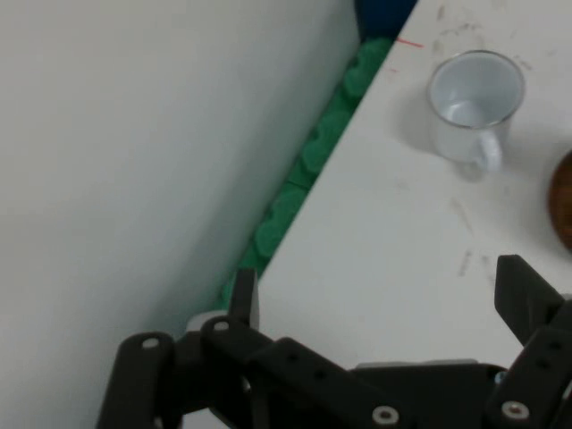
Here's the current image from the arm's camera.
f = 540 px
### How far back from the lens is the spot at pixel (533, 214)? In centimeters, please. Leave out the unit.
52.5

